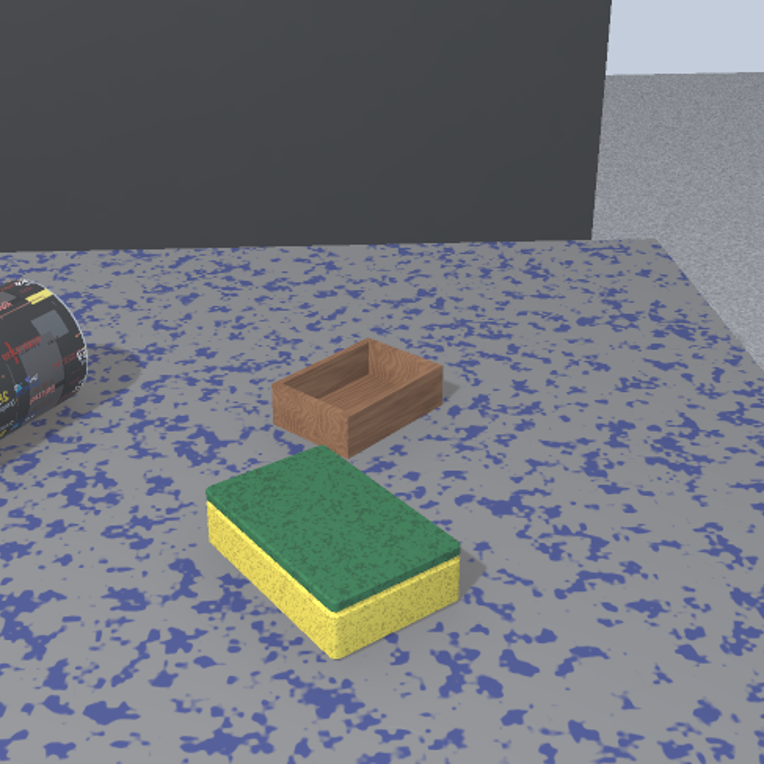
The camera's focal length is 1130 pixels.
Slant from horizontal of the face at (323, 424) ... 90 degrees
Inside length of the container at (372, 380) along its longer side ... 0.071 m
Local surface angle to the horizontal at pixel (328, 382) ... 90 degrees
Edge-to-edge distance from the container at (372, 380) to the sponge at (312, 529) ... 0.037 m
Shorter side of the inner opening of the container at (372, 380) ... 0.048 m
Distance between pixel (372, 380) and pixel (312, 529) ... 0.192 m
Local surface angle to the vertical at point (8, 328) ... 52 degrees
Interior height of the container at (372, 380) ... 0.021 m
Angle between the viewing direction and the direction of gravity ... 63 degrees
